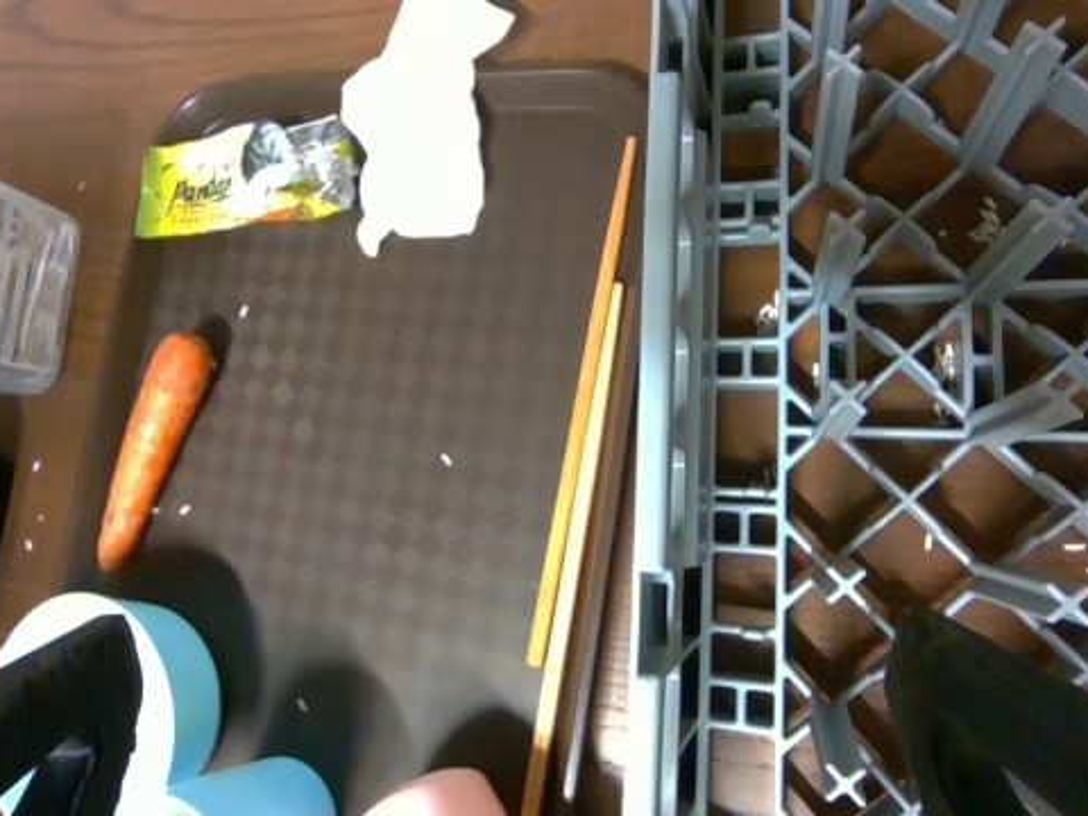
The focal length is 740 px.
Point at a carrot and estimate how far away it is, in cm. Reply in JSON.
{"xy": [175, 381], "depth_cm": 37.7}
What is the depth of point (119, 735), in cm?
8.7
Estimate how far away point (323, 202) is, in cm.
36.7
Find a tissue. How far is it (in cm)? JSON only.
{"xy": [409, 105], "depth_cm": 35.9}
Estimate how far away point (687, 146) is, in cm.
25.5
